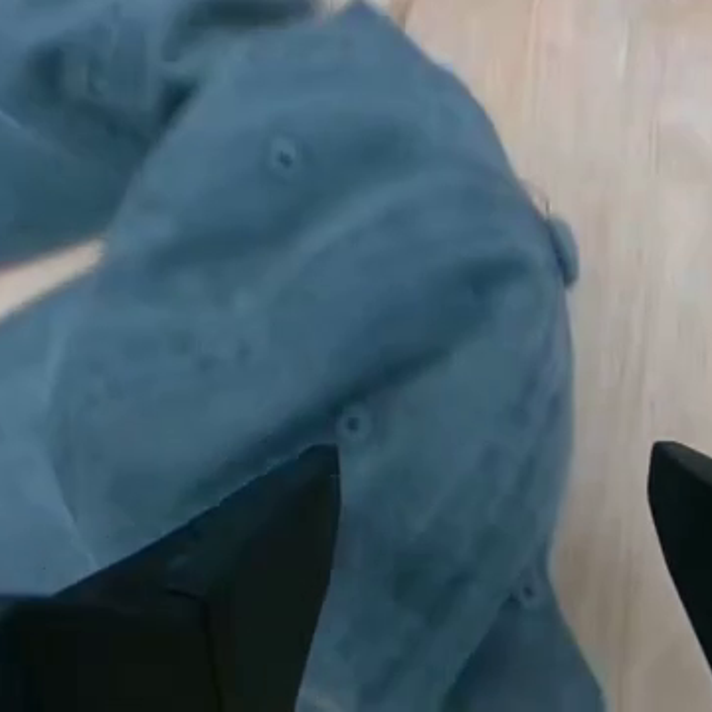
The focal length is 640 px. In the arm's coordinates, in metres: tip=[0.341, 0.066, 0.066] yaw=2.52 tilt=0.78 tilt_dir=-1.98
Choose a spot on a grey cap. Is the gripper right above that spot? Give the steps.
Grey cap: pixel (287, 337)
Spot straight below the gripper: (502, 495)
Error right in the picture ~ -0.040 m
Error up in the picture ~ 0.029 m
Picture right, in the arm's axes = (cos(yaw), sin(yaw)) = (cos(2.52), sin(2.52)) = (-0.813, 0.582)
Picture up, in the arm's axes = (-sin(yaw), cos(yaw)) = (-0.582, -0.813)
Move = error right * picture right + error up * picture up = -0.040 * (-0.813, 0.582) + 0.029 * (-0.582, -0.813) = (0.016, -0.047) m
Goal = tip + move = (0.341, 0.066) + (0.016, -0.047) = (0.357, 0.019) m
Length of the move = sqrt(0.016**2 + (-0.047)**2) = 0.050 m
Lined up (within 0.02 m)? 0.050 >= 0.02, so no
